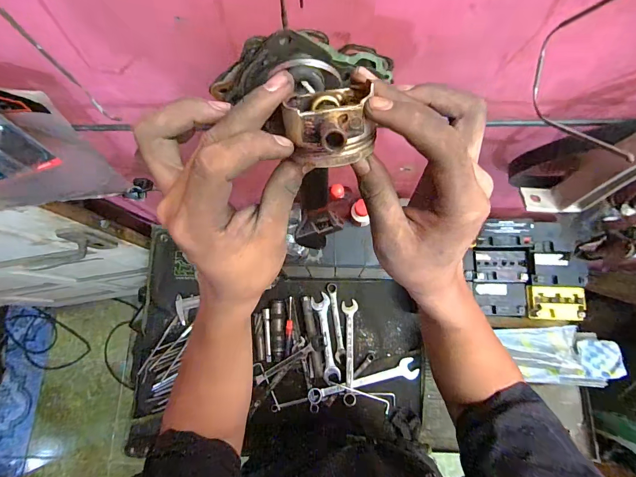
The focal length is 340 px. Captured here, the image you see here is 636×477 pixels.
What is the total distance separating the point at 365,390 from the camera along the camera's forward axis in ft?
2.50

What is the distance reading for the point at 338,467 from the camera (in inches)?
27.53

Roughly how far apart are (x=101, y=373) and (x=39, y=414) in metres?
0.31

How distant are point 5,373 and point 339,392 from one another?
1.57 metres

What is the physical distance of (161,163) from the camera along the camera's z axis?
0.20m

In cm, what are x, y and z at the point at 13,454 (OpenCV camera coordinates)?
(-125.3, 88.8, 141.2)

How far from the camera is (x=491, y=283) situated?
71.6 cm

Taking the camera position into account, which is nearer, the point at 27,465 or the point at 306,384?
the point at 306,384

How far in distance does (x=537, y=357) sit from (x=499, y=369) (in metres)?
0.41

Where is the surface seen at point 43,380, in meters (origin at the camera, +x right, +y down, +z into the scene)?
(-1.190, 0.615, 1.488)

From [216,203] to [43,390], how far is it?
1.85 m

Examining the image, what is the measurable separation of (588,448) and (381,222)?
851 mm

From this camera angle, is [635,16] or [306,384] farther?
[306,384]

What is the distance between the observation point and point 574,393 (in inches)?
28.75

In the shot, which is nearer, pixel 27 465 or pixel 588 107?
pixel 588 107

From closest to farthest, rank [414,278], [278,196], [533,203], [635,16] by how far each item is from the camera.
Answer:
[278,196] → [414,278] → [635,16] → [533,203]

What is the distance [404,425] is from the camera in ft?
2.39

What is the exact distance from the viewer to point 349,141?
0.607 ft

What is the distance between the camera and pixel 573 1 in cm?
27.0

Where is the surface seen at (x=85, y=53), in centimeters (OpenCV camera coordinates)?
(-22.3, -17.8, 33.0)

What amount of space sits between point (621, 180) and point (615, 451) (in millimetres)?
1387

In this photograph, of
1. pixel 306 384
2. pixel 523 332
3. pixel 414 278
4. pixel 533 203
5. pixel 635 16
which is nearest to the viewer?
pixel 414 278

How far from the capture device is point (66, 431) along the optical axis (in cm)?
144.1
